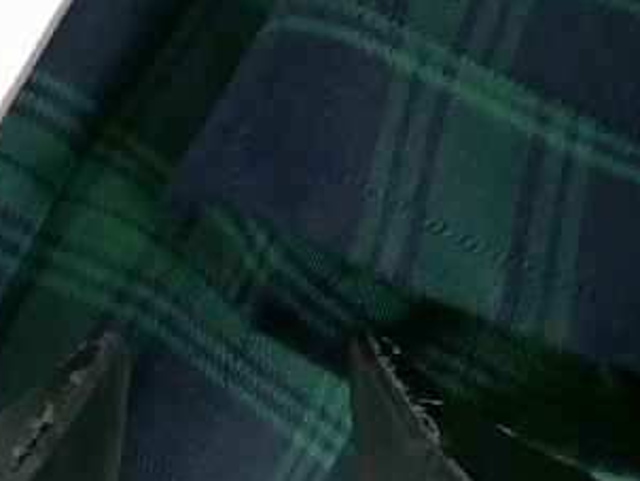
1. Any idea how far point x=77, y=66 is from point x=15, y=270 (inches)?
1.6 inches.
2. Find the depth of point x=77, y=66. Measure in inches.
6.2 inches.
3. What's the depth to point x=354, y=185 (inches)?
5.6 inches.
